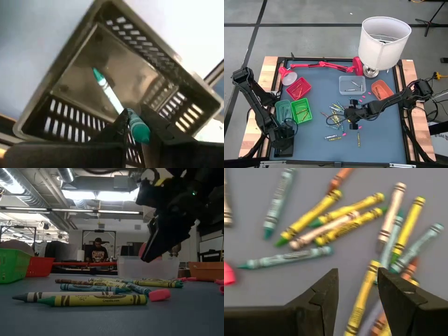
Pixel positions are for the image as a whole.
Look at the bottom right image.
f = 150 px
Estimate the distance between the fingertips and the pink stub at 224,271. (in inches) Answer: Distance is 4.7 in.
